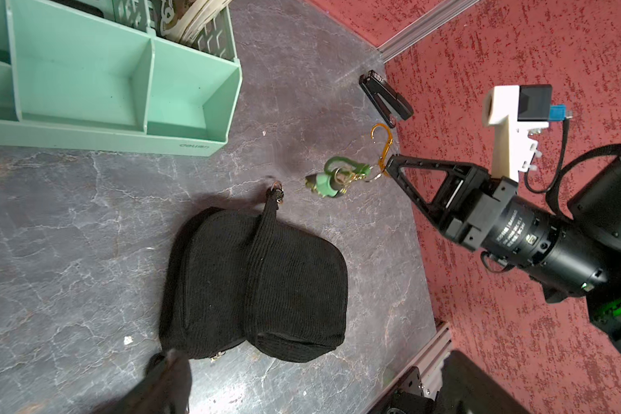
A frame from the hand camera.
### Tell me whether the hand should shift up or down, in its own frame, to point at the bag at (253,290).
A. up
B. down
B

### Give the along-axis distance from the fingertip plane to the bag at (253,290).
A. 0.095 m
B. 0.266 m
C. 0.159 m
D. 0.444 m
C

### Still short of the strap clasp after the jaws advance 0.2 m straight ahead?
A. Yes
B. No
A

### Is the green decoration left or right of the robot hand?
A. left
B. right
B

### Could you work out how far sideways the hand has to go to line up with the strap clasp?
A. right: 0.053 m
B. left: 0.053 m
B

